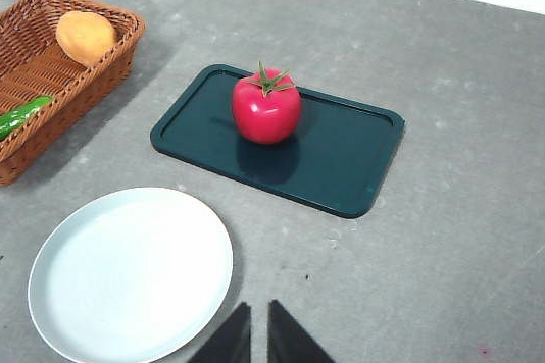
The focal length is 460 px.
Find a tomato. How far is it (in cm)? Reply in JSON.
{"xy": [267, 107], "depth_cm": 47.1}
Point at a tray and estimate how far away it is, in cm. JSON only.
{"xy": [332, 153], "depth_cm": 51.0}
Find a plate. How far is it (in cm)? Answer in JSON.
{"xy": [131, 275], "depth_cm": 43.2}
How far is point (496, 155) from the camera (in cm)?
50.2
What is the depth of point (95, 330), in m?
0.402
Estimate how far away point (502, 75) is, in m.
0.576
